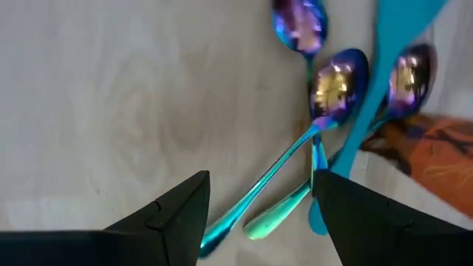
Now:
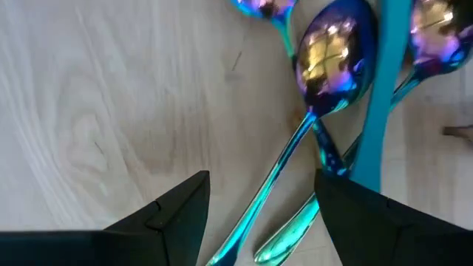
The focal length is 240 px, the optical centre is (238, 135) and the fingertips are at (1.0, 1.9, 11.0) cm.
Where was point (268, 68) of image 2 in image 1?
[287, 85]
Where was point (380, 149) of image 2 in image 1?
[352, 160]
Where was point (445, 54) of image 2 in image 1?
[406, 104]
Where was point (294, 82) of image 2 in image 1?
[306, 101]
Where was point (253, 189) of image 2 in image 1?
[252, 179]
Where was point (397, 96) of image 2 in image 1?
[372, 127]
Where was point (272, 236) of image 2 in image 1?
[258, 217]
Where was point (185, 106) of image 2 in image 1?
[219, 100]
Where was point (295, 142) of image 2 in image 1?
[297, 146]
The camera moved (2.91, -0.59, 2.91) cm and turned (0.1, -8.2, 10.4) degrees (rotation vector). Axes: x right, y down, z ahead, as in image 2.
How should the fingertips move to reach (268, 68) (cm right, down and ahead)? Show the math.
Same point in image 1: (287, 85)
Lens distortion: small
Without the rotation = (287, 85) rotated by (-0.1, 8.2, -10.4) degrees = (314, 72)
Parallax in x = 314 - 268 = 46 px
Pixels from centre = 314 - 238 = 76 px
Depth = (focal length × move right - pixels from centre × move ahead) / parallax = (240 × 2.91 - 76 × 2.91) / 46 = (698.4 - 221.16) / 46 = 477.24 / 46 = 10.4 cm
Right of the camera = (x - centre x) × depth / focal length = (268 - 238) × 10.4 / 240 = 1.3 cm
Down from the camera = (y - centre y) × depth / focal length = (68 - 135) × 10.4 / 240 = -2.9 cm
Offset = (right, down, depth) - fingertips = (1.3, -2.9, 10.4) - (1.0, 1.9, 11.0) = (0.3, -4.8, -0.6) cm
Between the fingers? no
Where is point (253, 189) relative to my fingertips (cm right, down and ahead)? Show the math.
Same point in image 1: (252, 179)
Lens distortion: small
Without the rotation = (252, 179) rotated by (-0.1, 8.2, -10.4) degrees = (295, 174)
Parallax in x = 295 - 253 = 42 px
Pixels from centre = 295 - 238 = 57 px
Depth = (focal length × move right - pixels from centre × move ahead) / parallax = (240 × 2.91 - 57 × 2.91) / 42 = (698.4 - 165.87) / 42 = 532.53 / 42 = 12.7 cm
Right of the camera = (x - centre x) × depth / focal length = (253 - 238) × 12.7 / 240 = 0.8 cm
Down from the camera = (y - centre y) × depth / focal length = (189 - 135) × 12.7 / 240 = 2.9 cm
Offset = (right, down, depth) - fingertips = (0.8, 2.9, 12.7) - (1.0, 1.9, 11.0) = (-0.2, 1.0, 1.7) cm
Between the fingers? maybe
